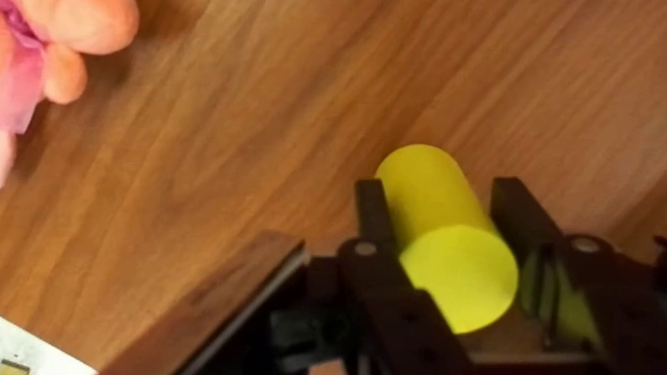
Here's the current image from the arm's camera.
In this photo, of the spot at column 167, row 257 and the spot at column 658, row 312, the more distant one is the spot at column 167, row 257.
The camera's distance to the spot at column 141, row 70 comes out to 19 cm.
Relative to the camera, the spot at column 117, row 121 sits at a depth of 20 cm.
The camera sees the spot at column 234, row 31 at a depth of 19 cm.
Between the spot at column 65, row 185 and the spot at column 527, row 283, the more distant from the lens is the spot at column 65, row 185.
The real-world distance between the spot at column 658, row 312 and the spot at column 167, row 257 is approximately 16 cm.
